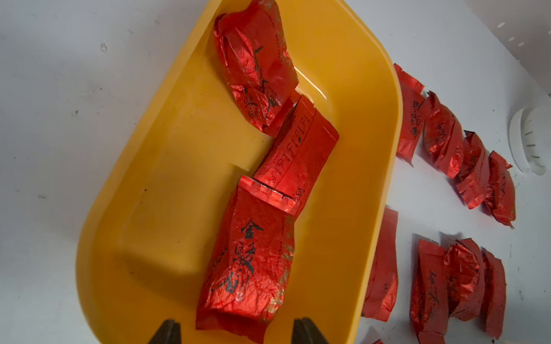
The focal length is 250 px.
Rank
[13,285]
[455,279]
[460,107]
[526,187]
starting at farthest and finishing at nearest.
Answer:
[526,187] > [460,107] > [455,279] > [13,285]

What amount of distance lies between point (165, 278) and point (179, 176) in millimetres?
67

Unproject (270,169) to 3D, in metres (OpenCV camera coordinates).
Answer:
(-0.005, -0.002, 0.203)

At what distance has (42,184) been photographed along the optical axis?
0.13 m

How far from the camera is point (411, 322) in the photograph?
302 mm

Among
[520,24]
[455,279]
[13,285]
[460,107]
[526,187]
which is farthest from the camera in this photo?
[520,24]

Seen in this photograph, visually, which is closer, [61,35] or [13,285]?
[13,285]

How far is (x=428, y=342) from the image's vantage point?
293 mm

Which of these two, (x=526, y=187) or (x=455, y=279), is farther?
(x=526, y=187)

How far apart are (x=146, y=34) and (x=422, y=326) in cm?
37.0

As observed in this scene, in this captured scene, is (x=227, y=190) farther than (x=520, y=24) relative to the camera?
No

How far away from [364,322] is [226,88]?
24.8 cm

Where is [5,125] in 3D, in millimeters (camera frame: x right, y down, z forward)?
(-155, -25, 125)

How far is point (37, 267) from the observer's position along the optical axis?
12.4 centimetres

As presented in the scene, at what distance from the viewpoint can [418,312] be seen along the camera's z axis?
0.30m

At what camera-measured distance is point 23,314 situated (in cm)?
11.7

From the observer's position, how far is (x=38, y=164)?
5.16 inches

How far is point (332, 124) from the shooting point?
263mm

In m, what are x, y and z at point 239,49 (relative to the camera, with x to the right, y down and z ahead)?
(-0.025, -0.076, 0.170)

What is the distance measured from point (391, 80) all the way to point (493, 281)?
334 millimetres

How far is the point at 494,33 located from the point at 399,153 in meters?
0.48

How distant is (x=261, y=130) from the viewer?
214 mm
